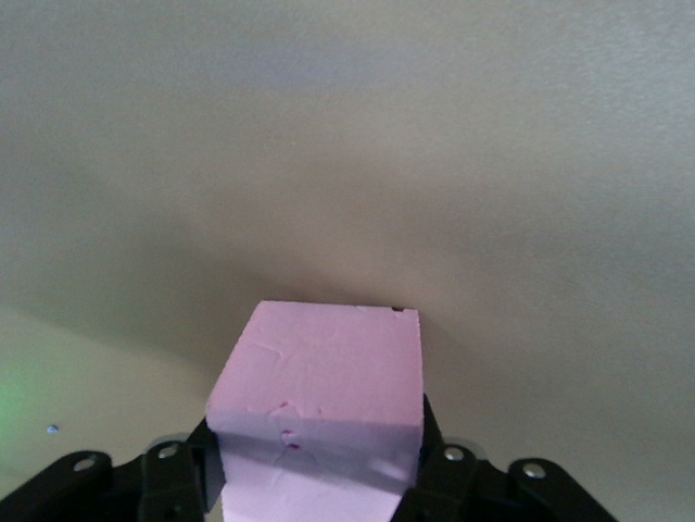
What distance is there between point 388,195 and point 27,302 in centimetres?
16.9

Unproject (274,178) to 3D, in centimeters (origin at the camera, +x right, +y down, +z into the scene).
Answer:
(-2.7, -3.0, 14.6)

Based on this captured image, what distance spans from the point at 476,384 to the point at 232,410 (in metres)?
0.102

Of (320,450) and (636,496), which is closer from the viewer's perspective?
(320,450)

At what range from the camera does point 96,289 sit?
0.178 meters

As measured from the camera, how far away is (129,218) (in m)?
0.161

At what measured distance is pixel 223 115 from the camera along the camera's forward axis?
138 mm

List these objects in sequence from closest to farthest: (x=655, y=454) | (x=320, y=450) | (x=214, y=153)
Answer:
(x=320, y=450) → (x=214, y=153) → (x=655, y=454)

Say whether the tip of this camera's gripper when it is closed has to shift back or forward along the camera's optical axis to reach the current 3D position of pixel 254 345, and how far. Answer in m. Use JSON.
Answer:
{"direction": "back", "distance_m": 0.023}

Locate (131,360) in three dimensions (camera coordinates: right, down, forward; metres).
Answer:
(-0.102, 0.044, 0.194)

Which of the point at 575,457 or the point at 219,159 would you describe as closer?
the point at 219,159

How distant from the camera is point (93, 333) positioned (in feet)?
0.622

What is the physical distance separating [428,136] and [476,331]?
0.076 metres

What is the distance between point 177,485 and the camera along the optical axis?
0.304 feet

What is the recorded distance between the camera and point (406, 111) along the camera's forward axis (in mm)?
130

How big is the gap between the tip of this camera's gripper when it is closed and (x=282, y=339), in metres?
0.044

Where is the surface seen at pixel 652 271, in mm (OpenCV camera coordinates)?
(103, 2, 142)

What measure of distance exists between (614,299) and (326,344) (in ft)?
0.339

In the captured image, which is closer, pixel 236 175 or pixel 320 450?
pixel 320 450

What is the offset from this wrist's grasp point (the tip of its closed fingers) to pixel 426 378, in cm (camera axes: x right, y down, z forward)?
(4.2, -1.5, 1.1)

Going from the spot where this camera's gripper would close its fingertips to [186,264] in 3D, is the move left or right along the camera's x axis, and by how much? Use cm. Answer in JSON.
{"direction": "left", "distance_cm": 5.5}

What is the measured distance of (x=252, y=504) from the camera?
0.134 meters

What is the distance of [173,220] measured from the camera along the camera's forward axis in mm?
158

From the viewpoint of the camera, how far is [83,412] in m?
0.216

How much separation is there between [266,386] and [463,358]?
0.269ft

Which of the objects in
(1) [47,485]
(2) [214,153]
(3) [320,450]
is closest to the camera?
(1) [47,485]

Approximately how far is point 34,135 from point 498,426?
0.708 feet
